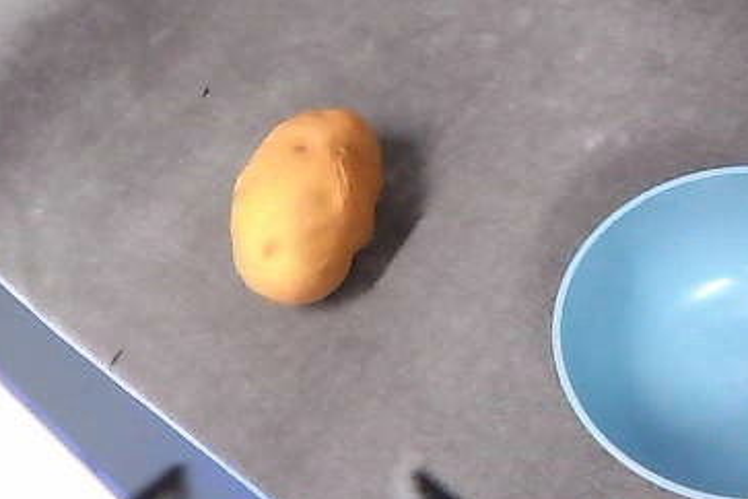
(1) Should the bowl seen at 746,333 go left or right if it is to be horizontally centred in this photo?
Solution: left
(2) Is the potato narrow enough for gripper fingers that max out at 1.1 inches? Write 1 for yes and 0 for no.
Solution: 0
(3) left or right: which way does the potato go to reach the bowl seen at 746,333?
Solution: right
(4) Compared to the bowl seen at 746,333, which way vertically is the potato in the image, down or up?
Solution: up
